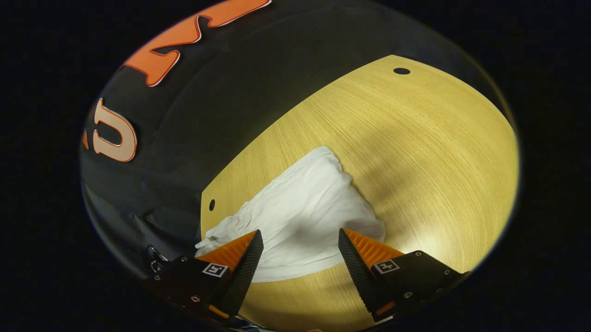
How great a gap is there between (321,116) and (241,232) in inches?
15.03

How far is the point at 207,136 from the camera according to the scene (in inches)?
16.30

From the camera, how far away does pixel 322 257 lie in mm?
174

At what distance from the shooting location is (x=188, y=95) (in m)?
0.258

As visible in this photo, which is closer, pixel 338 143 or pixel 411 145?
pixel 411 145

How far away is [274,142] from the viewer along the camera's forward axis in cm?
43.9

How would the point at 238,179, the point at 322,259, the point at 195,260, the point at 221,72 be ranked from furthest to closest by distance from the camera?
the point at 238,179 > the point at 221,72 > the point at 322,259 > the point at 195,260

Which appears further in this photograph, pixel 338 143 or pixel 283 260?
pixel 338 143

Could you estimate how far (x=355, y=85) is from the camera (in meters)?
0.337

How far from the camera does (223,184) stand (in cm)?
53.8

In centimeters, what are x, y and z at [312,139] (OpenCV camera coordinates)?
(3.9, -8.1, 34.5)

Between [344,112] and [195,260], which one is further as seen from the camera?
[344,112]

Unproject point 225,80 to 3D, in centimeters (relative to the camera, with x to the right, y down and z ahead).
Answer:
(-18.1, -25.8, 27.9)

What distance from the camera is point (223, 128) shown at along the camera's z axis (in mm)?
418

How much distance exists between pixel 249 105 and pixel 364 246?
1.483ft

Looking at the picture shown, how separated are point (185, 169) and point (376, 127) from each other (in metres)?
0.653

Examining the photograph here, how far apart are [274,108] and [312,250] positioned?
0.444 metres

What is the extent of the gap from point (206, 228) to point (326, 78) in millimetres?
809

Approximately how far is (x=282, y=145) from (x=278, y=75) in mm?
231

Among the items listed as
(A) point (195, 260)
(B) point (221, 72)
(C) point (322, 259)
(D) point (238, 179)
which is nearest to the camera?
(A) point (195, 260)

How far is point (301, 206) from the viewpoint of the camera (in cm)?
22.8

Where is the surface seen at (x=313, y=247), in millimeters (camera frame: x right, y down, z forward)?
(24, 124, 181)

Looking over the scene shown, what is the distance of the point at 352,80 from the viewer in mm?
355
